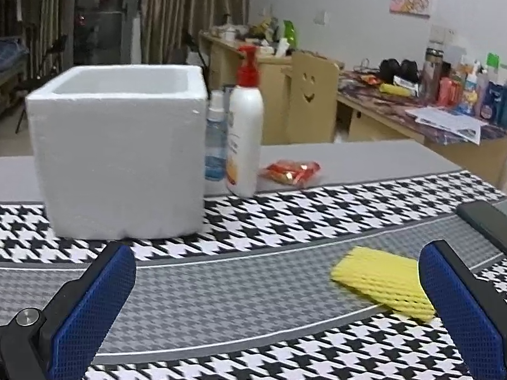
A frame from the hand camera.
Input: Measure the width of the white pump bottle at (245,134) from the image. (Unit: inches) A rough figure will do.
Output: 2 inches
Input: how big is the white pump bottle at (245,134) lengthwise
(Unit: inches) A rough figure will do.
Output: 8 inches
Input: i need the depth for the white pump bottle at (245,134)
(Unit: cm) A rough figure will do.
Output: 42 centimetres
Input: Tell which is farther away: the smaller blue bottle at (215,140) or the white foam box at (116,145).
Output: The smaller blue bottle
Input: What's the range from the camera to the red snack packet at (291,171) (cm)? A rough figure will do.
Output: 50 centimetres
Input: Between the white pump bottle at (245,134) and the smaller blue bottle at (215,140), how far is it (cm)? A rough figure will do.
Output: 7 centimetres
